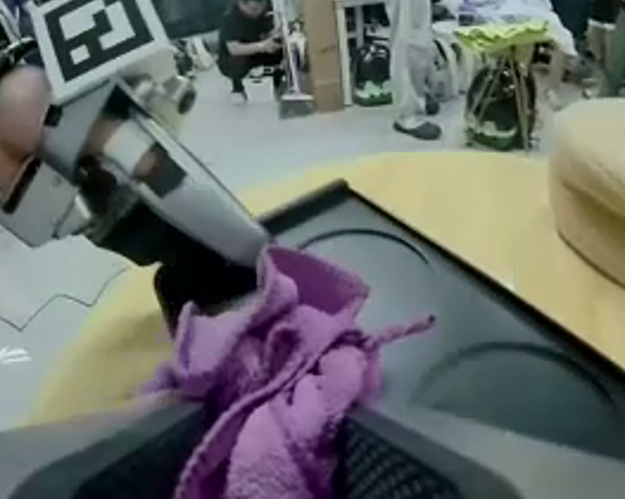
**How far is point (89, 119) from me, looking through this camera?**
~15.1 centimeters

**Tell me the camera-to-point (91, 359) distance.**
~24.2 centimeters

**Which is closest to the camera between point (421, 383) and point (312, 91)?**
point (421, 383)

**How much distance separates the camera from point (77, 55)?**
~14.3 centimeters

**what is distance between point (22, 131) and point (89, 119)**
~4.6 centimeters

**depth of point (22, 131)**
~15.1 centimeters

